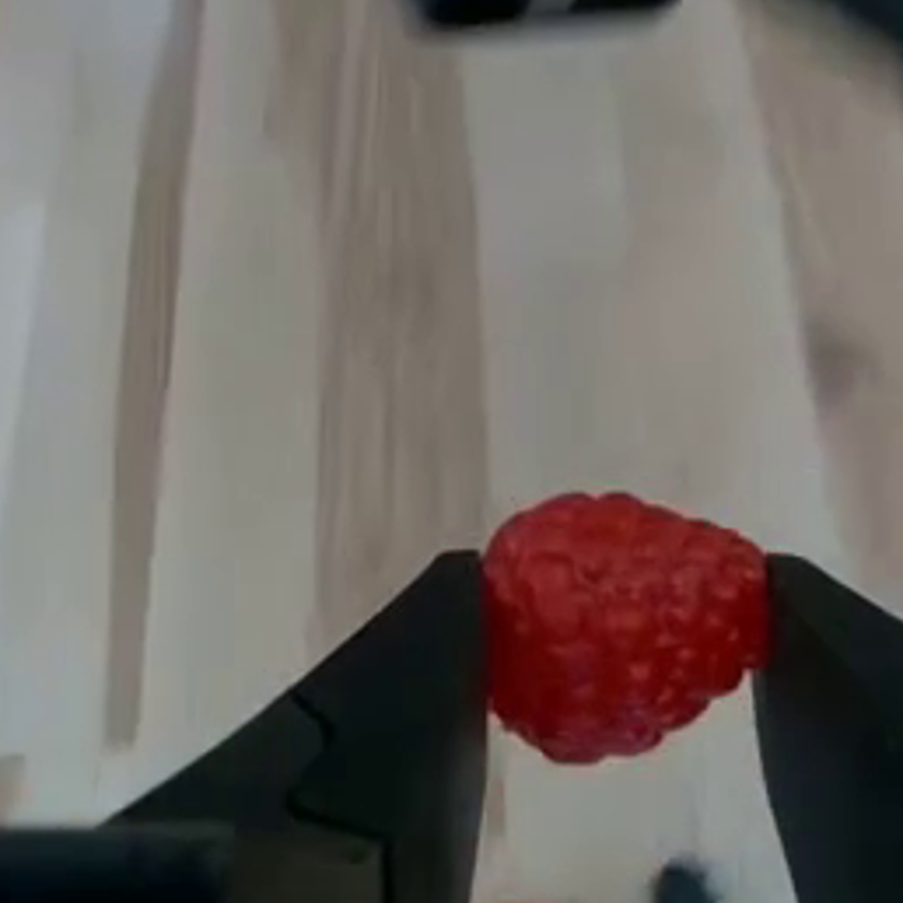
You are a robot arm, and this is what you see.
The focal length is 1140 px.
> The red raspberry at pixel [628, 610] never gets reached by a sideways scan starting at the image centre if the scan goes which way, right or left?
Left.
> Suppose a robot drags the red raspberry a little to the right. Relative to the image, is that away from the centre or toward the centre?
Away from the centre.
